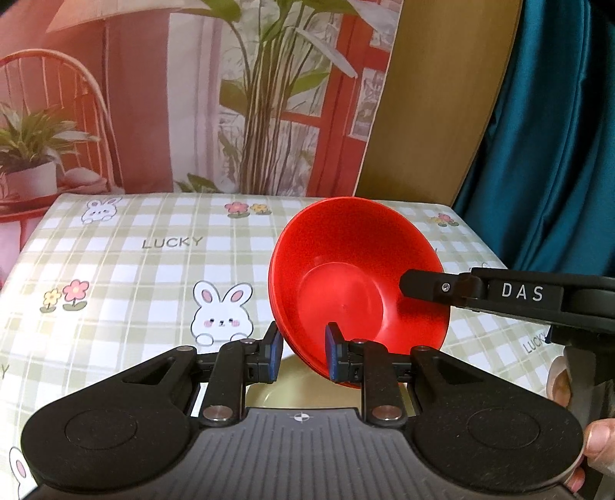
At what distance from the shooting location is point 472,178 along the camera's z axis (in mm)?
572

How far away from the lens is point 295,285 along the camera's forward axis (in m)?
0.19

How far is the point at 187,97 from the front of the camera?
37.7 cm

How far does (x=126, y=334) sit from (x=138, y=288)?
0.232ft

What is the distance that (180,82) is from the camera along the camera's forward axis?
0.35 m

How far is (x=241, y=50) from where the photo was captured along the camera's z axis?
13.62 inches

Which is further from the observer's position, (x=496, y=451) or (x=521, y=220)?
(x=521, y=220)

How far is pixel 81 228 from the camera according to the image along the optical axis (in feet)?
1.25

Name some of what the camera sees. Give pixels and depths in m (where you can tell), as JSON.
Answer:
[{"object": "counter", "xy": [127, 269], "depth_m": 0.339}, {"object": "teal curtain", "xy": [557, 135]}]

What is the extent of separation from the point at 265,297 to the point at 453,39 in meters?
0.53

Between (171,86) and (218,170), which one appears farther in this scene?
(218,170)

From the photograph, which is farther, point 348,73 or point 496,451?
point 348,73

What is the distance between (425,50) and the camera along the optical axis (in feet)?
1.19

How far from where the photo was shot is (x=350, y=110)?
0.46 meters

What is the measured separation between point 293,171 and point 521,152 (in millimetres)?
483

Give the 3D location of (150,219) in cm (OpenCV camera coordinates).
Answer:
(-25.2, -6.7, 43.0)

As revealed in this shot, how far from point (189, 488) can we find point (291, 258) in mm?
148

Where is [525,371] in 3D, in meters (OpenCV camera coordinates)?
(0.305, 0.153, 0.289)
